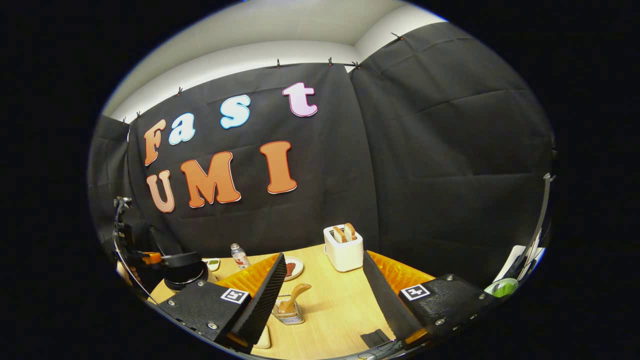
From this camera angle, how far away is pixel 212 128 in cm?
71.2

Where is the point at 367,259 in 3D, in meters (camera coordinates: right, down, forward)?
(0.042, 0.079, 0.128)

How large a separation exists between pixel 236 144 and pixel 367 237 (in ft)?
3.386

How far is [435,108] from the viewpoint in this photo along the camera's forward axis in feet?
1.570

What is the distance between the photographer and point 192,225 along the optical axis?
28.44 inches

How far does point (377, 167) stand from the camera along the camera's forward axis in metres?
0.895

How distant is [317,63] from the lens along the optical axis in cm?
81.2

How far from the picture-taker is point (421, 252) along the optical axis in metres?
0.630

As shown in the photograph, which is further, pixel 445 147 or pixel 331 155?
pixel 331 155

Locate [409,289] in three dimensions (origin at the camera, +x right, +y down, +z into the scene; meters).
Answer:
(0.051, 0.070, 0.062)

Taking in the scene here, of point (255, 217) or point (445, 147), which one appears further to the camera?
point (255, 217)

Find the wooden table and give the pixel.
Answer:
(345, 310)

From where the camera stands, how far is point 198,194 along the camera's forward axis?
71.9cm

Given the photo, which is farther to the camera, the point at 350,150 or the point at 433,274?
the point at 350,150

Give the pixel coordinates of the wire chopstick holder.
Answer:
(289, 318)

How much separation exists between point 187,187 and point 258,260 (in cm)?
64.0

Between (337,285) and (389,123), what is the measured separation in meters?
0.892

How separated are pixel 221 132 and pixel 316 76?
2.364 ft

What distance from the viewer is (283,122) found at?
81.5 centimetres
